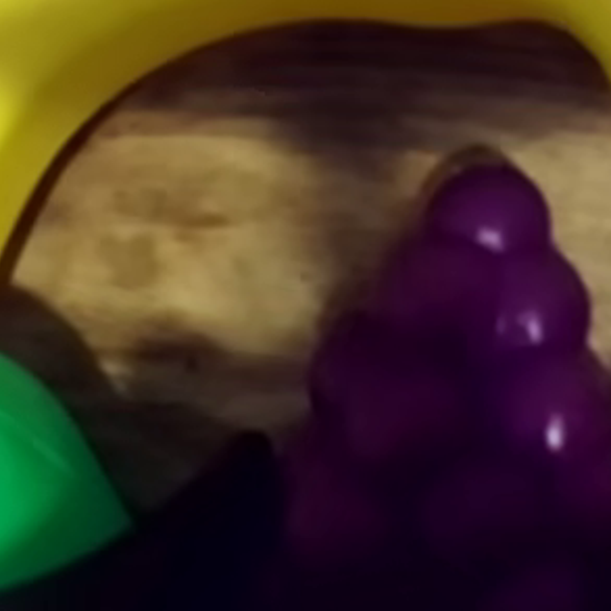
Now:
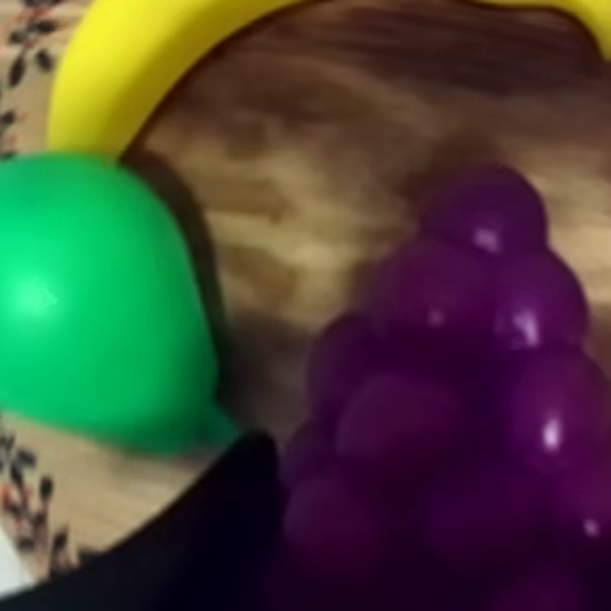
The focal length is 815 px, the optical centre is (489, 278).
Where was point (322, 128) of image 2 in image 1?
[229, 232]
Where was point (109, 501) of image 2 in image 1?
out of view
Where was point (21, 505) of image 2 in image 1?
out of view
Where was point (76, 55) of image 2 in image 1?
out of view
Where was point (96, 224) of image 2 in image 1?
out of view
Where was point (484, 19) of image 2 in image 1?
[432, 46]
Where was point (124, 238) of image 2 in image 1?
out of view
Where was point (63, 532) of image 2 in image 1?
out of view
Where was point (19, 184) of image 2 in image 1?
out of view
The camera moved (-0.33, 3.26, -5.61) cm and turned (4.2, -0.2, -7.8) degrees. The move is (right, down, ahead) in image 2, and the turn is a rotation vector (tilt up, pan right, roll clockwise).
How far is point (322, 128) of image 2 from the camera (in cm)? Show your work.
In image 1: (229, 232)
Lens distortion: too large to triangulate
Depth ~ 19.3 cm
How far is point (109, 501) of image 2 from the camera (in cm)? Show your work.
In image 1: out of view, so can't triangulate
Depth ~ 19.5 cm
